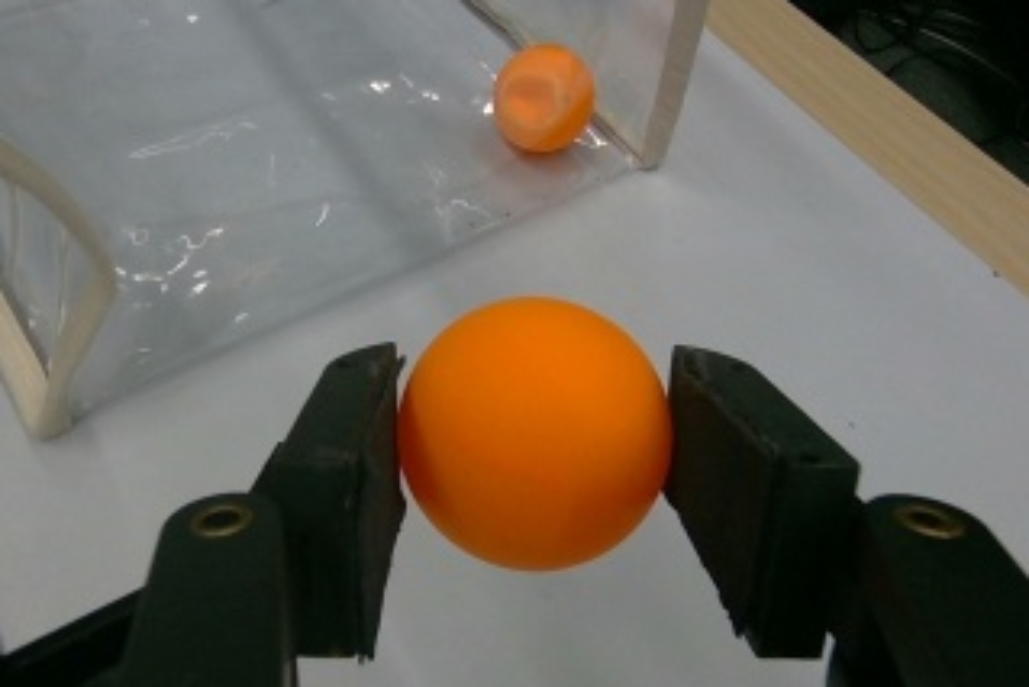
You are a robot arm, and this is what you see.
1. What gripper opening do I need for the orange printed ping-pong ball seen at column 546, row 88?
Close to 3.6 cm.
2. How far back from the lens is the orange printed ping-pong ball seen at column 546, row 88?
Somewhere near 25.7 cm.
